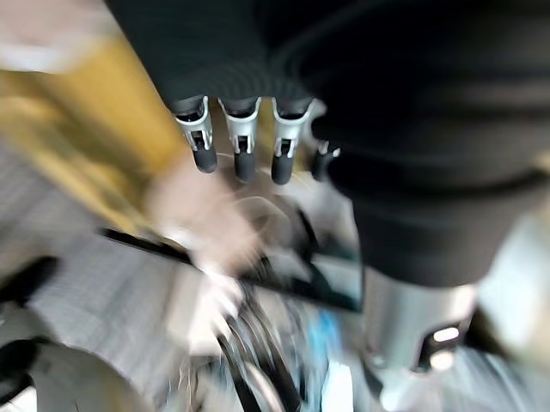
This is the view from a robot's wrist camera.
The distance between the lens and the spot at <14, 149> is 53.5cm.
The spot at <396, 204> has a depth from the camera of 10.6cm.
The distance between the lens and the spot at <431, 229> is 10.7cm.
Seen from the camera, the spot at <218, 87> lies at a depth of 9.3cm.
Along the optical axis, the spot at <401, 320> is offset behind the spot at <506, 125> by 9.7cm.
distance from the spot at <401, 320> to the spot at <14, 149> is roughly 74.6cm
